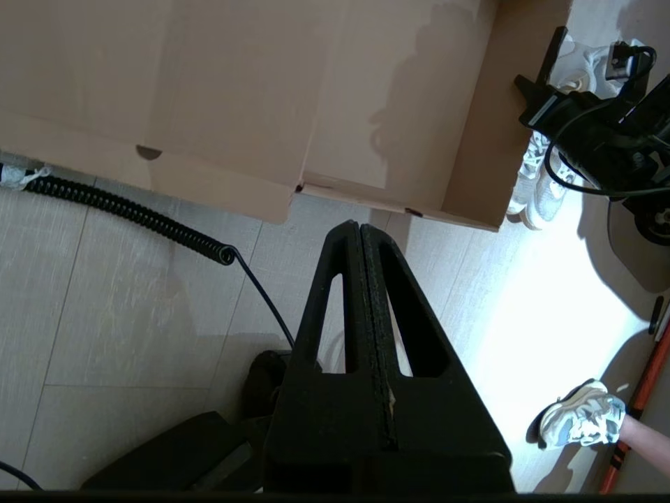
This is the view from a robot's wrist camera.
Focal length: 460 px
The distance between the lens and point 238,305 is 63.0cm.
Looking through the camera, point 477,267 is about 87.2cm away.
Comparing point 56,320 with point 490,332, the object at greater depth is point 490,332.
